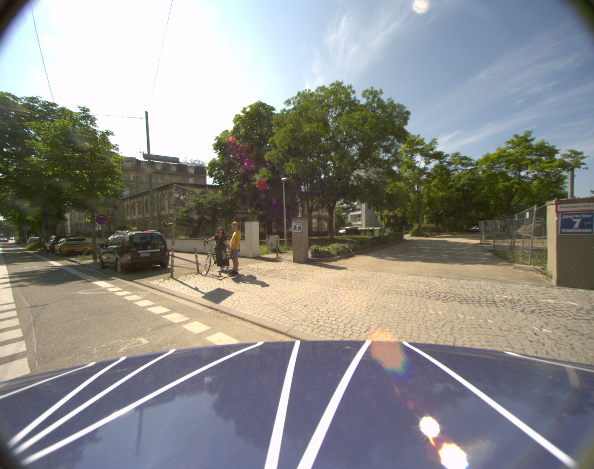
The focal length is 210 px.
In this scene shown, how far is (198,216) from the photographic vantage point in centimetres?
2221

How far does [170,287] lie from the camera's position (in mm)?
6480

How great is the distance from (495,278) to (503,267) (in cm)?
234

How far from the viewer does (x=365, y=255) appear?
11.5 m

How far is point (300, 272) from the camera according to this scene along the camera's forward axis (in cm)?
773

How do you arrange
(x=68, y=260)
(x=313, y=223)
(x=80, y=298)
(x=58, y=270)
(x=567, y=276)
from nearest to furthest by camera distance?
(x=567, y=276) → (x=80, y=298) → (x=58, y=270) → (x=68, y=260) → (x=313, y=223)

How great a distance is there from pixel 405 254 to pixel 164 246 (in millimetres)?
12107

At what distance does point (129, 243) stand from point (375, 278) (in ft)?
29.3

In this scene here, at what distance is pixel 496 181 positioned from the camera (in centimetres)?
2793

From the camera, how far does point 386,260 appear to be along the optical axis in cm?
987

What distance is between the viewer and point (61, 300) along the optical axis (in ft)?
17.5

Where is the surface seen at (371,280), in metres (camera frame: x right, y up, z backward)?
(2.27, -1.34, -6.43)

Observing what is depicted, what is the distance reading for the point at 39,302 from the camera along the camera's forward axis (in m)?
5.21

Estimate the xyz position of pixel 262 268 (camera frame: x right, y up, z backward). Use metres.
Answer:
(-1.49, -1.32, -8.83)

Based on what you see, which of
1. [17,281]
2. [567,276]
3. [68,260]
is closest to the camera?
[567,276]

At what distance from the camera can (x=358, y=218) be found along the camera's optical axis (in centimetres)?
6412

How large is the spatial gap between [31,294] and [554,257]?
13601mm

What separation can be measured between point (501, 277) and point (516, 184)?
24.8 m

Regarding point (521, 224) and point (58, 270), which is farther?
point (58, 270)

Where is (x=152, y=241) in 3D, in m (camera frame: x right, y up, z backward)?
(-5.88, -0.17, -8.41)

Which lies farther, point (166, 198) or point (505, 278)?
point (166, 198)

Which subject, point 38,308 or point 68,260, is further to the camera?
point 68,260

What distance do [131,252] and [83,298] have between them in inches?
100
